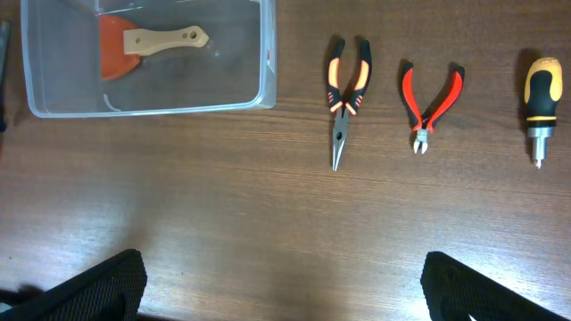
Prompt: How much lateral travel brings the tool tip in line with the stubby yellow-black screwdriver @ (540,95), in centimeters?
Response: Around 27.8 cm to the right.

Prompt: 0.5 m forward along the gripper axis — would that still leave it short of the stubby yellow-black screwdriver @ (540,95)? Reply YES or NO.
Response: NO

